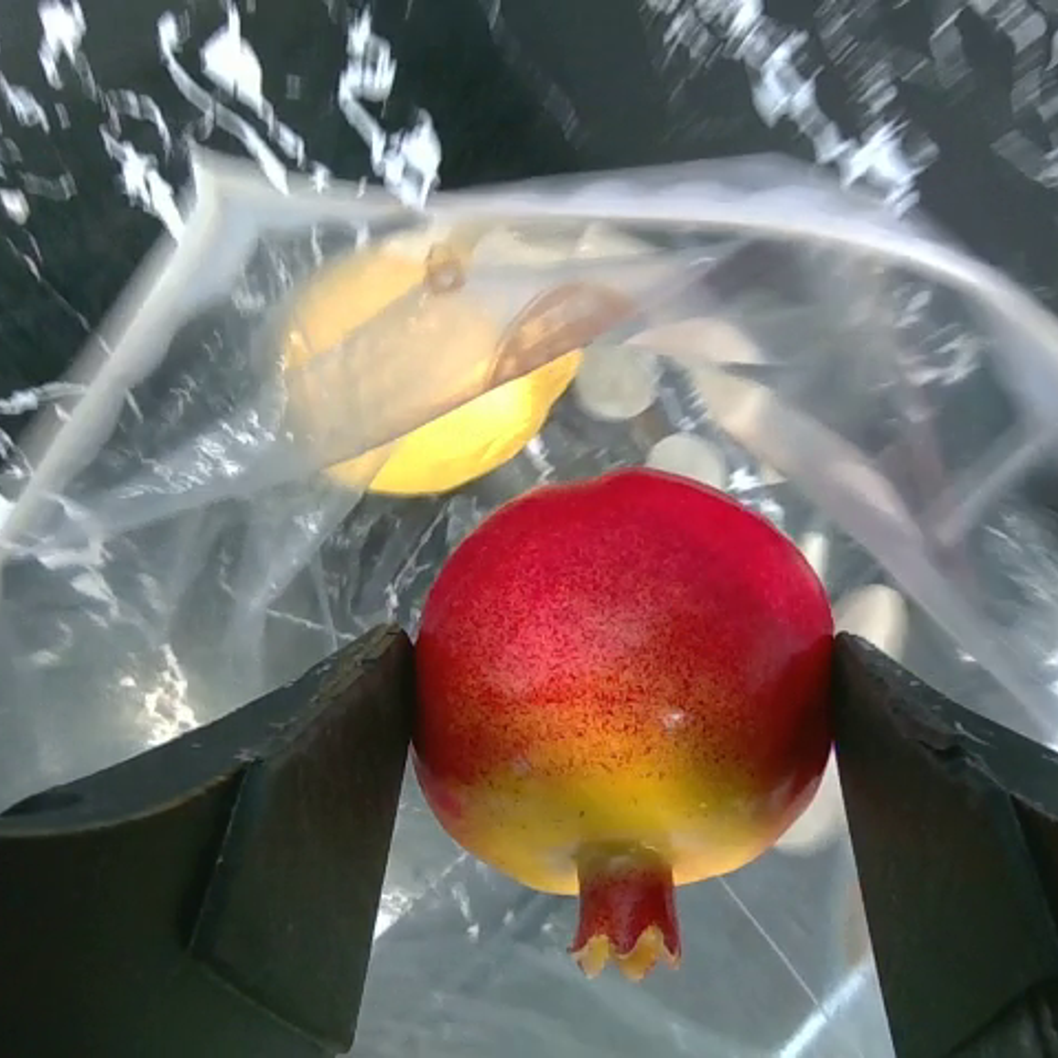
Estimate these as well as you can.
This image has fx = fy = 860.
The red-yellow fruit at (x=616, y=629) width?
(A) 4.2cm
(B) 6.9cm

B

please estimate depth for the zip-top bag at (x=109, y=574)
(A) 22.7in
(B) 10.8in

B

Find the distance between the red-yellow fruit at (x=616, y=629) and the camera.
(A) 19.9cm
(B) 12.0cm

B

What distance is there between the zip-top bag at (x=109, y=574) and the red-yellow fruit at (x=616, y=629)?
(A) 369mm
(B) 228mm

B

